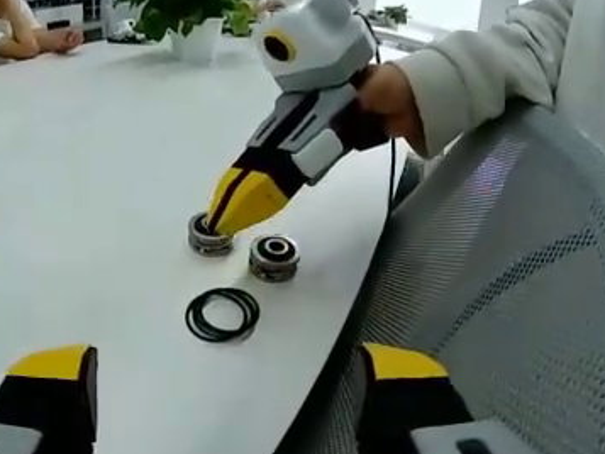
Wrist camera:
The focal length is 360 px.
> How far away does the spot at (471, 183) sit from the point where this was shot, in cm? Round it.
30 centimeters.
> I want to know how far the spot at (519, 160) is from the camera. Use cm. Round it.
25 centimeters.
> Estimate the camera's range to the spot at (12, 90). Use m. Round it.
0.58 meters.
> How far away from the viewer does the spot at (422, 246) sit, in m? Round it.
0.32 meters.
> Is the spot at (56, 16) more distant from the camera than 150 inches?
No.
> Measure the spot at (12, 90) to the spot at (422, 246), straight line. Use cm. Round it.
88 centimeters.
